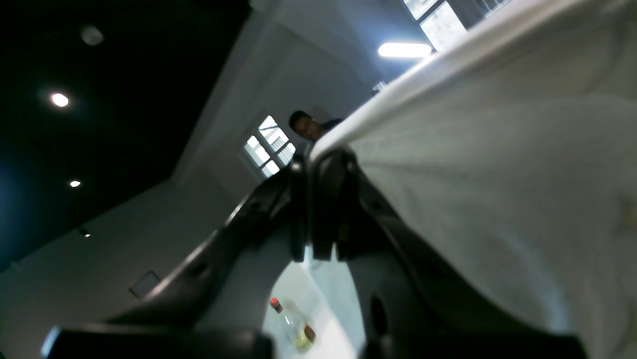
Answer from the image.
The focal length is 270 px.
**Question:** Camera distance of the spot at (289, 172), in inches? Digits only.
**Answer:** 3.9

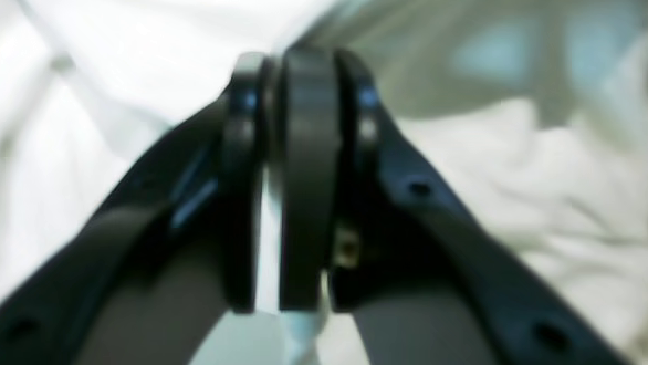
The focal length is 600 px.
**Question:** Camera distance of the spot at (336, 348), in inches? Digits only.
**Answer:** 8.8

